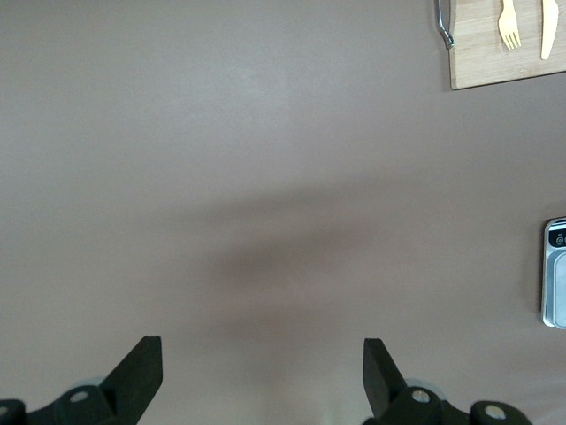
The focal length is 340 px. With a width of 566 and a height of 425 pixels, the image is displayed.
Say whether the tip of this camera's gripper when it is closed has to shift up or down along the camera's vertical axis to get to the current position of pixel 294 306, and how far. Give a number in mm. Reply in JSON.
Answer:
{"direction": "down", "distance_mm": 96}

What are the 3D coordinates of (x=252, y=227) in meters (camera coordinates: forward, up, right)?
(0.565, -0.019, -0.055)

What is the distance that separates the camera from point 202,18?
1.601ft

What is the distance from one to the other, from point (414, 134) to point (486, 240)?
0.23 meters

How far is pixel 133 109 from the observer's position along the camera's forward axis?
513 millimetres

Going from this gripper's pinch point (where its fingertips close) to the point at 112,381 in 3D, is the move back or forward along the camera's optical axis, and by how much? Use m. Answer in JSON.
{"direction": "back", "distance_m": 0.050}

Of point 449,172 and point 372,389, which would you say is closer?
point 372,389

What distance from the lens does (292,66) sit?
0.51 m

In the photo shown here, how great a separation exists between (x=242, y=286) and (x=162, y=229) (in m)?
0.16

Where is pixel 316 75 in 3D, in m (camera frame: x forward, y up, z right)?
(0.514, 0.211, 0.046)

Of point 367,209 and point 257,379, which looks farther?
point 257,379

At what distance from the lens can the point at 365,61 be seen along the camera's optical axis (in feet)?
1.68

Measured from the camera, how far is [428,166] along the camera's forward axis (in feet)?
1.82

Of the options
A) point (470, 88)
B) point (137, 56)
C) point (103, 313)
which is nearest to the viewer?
point (137, 56)

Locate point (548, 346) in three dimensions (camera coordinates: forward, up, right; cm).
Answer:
(64.7, -24.8, 50.0)

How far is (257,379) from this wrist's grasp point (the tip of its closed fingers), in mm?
528

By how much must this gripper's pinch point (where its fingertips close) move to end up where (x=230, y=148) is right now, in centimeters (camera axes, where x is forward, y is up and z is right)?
(36.9, 16.8, -7.6)

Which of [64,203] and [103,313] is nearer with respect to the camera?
[64,203]

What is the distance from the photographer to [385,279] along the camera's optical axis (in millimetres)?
598

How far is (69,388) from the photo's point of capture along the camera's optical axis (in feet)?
2.03

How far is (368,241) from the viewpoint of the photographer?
58.0 cm

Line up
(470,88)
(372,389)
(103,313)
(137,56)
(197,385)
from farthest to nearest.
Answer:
(197,385), (103,313), (470,88), (137,56), (372,389)

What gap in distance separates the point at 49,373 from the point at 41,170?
36.4cm

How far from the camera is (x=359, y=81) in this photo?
1.702 feet

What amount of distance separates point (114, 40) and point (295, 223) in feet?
1.25

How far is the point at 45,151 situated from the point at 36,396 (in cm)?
44.5

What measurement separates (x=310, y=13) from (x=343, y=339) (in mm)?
538
